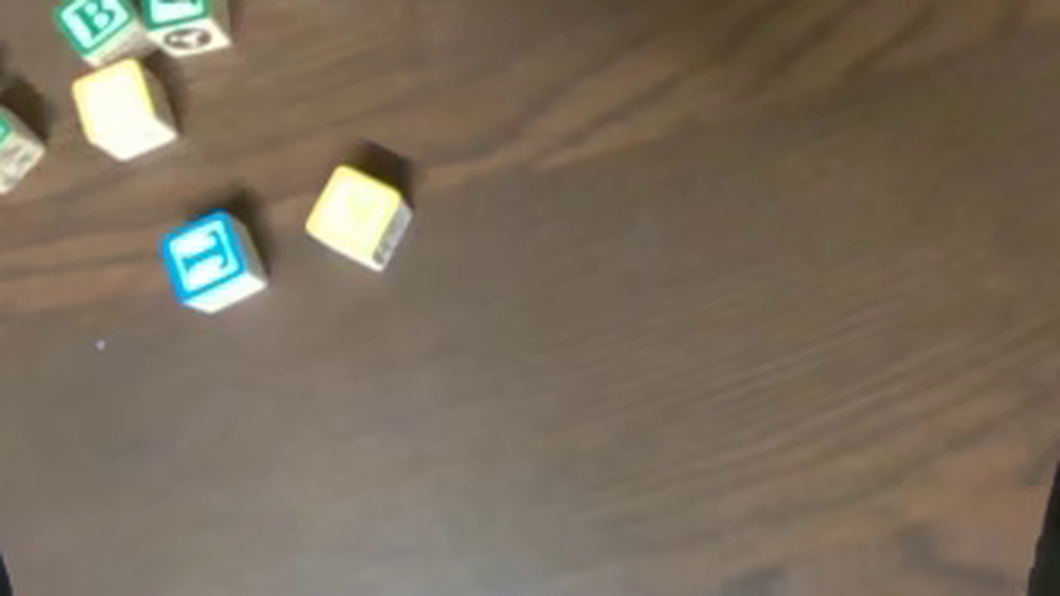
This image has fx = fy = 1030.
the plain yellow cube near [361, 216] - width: 4 cm.
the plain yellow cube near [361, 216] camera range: 42 cm.
